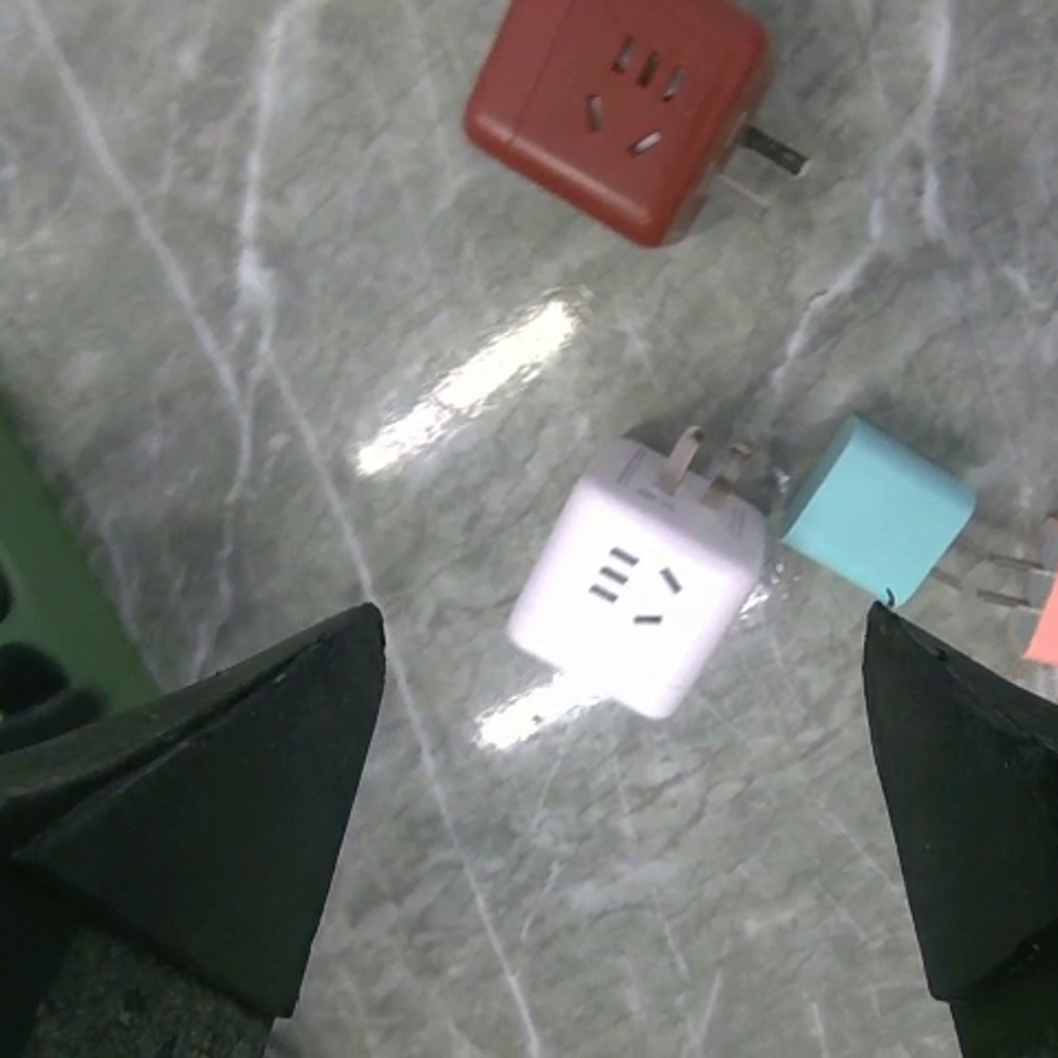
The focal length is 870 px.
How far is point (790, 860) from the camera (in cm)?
32.9
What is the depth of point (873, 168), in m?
0.248
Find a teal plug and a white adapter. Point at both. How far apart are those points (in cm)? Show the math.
Teal plug: pixel (880, 512), depth ~ 25.2 cm
White adapter: pixel (644, 578), depth ~ 23.8 cm
Difference in the image plane ~ 7.1 cm
Depth difference = 25.2 - 23.8 = 1.4 cm
Straight-line distance = sqrt(difference in the image plane**2 + depth difference**2) = sqrt(7.1**2 + 1.4**2) = 7.2 cm
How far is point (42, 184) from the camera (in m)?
0.289
